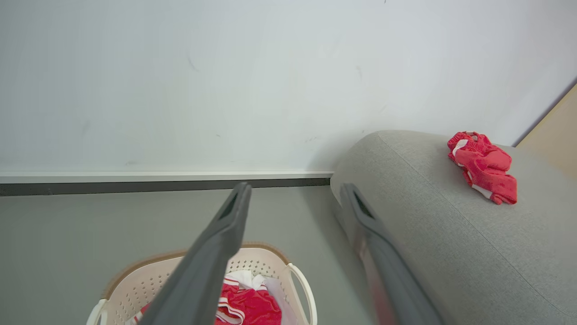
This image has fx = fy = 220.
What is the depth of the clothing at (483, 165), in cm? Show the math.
True size ~ 17.1 cm
Endpoints: (451, 139), (516, 193)
Size in pixels = sqrt((516 - 451)**2 + (193 - 139)**2) = 85 px
Distance from the camera = focal length * true size / size in pixels = 220 * 17.1 / 85 = 44.3 cm
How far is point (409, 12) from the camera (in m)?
0.541
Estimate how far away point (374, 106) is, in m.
0.709
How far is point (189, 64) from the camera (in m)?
0.453
